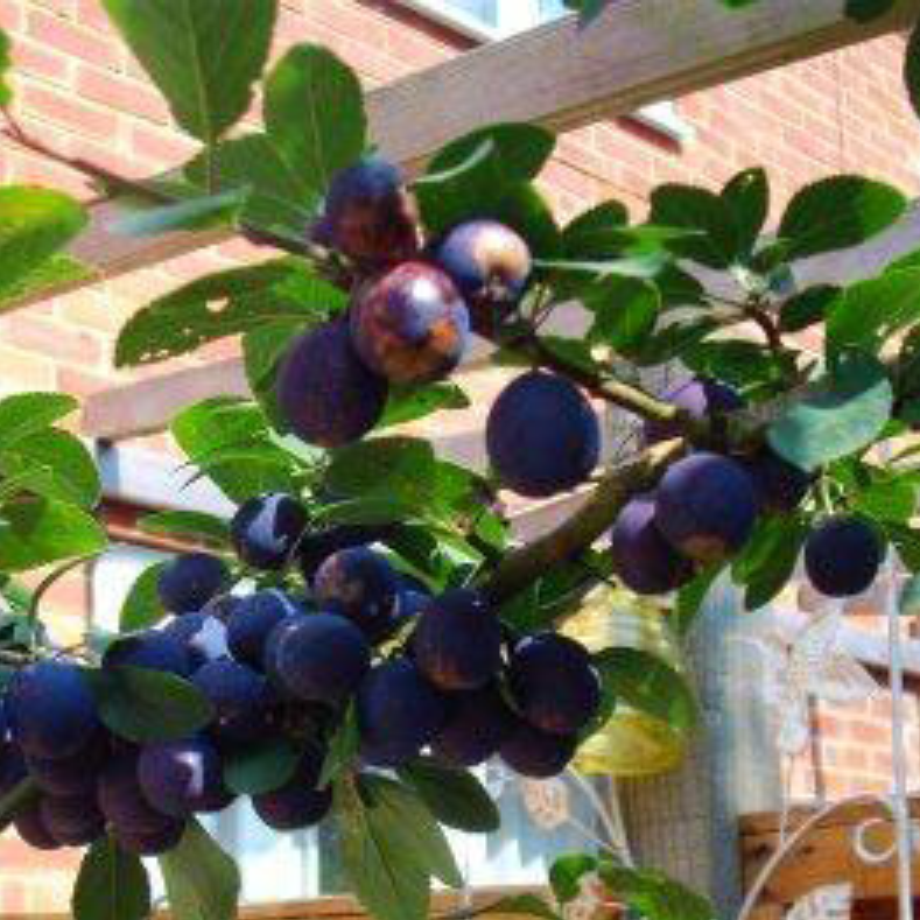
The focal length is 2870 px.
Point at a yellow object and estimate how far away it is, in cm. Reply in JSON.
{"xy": [627, 722], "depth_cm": 179.4}
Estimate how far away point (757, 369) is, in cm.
104.8
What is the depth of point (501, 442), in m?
0.937
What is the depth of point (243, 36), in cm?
90.6
